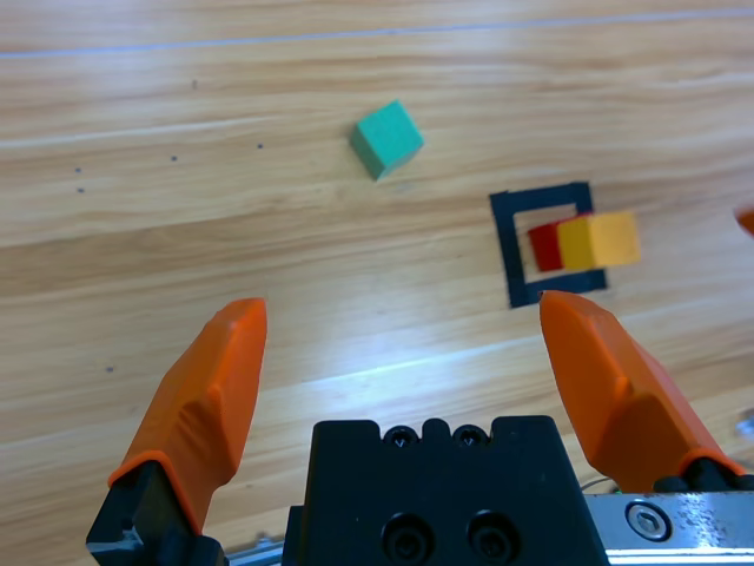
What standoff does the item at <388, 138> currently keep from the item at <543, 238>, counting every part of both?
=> 4.9 inches
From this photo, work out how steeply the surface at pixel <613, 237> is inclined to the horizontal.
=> 1 deg
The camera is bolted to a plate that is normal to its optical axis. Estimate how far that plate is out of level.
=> 12 deg
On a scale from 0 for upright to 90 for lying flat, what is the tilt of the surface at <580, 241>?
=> 3 deg
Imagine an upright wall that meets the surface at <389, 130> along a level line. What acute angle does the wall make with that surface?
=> 89 deg
